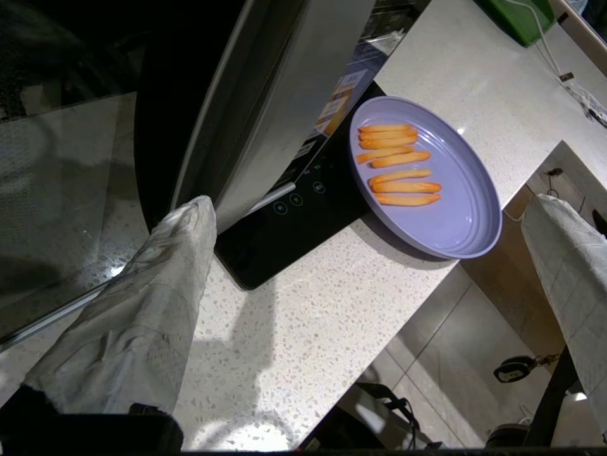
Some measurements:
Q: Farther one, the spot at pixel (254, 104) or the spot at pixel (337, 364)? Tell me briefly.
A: Farther: the spot at pixel (337, 364)
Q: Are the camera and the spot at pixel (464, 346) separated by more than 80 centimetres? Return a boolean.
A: True
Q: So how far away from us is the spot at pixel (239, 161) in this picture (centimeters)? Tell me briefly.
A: Depth: 15.2 centimetres.
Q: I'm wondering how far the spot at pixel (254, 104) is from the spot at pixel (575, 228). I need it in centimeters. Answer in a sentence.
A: My estimate is 10.2 centimetres.
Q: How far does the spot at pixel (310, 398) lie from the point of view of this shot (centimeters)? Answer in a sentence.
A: The depth is 27.7 centimetres.
